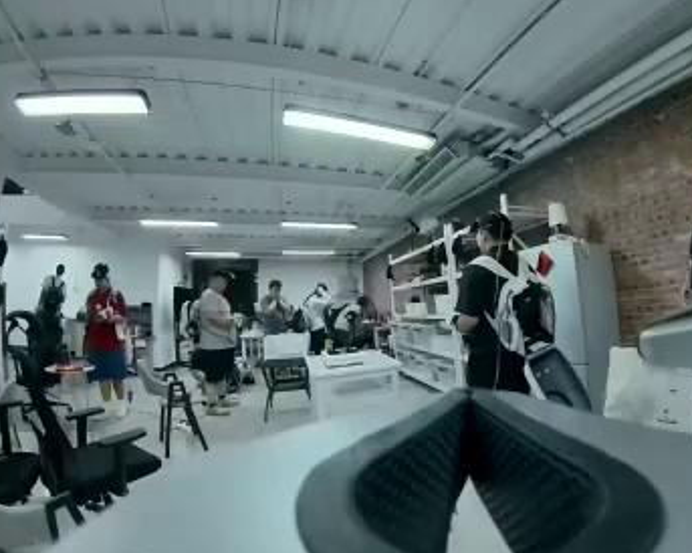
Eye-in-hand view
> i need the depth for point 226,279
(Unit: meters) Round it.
3.76 meters
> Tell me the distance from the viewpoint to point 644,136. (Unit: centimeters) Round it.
131 centimeters
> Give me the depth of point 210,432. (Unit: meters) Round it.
3.03 meters
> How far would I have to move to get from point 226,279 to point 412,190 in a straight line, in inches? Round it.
97 inches
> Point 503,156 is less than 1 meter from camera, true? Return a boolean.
False
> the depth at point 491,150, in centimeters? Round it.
259 centimeters
